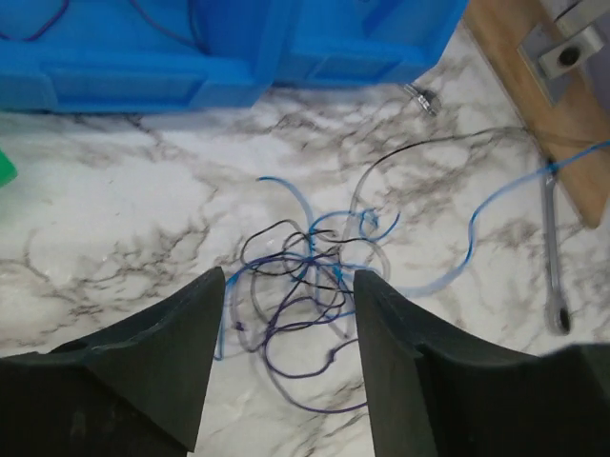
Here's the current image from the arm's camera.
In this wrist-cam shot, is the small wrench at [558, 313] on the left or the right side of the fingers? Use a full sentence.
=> The lateral correction needed for the small wrench at [558, 313] is to the right.
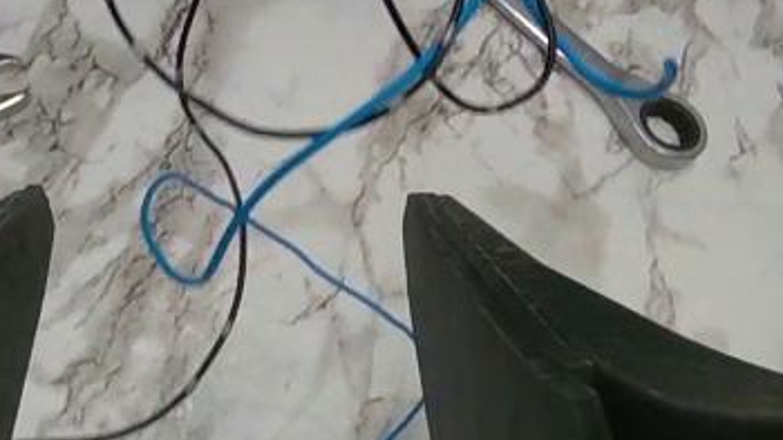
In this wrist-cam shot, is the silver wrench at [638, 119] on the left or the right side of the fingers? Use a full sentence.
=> The lateral correction needed for the silver wrench at [638, 119] is to the right.
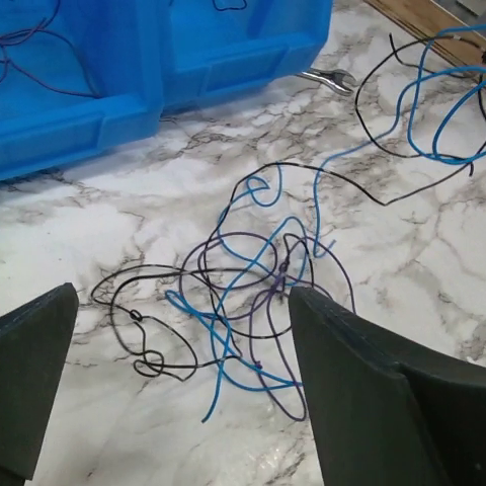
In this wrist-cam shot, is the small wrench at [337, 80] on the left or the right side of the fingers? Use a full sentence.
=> The lateral correction needed for the small wrench at [337, 80] is to the right.
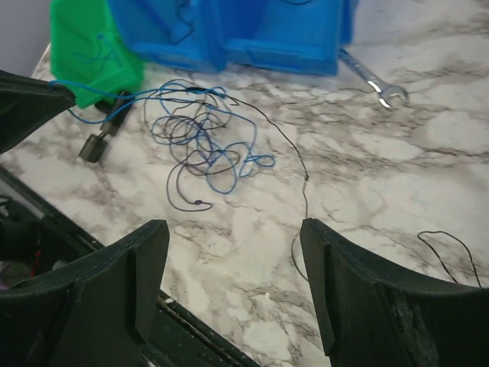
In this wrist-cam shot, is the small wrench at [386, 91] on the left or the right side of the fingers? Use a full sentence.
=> The lateral correction needed for the small wrench at [386, 91] is to the right.
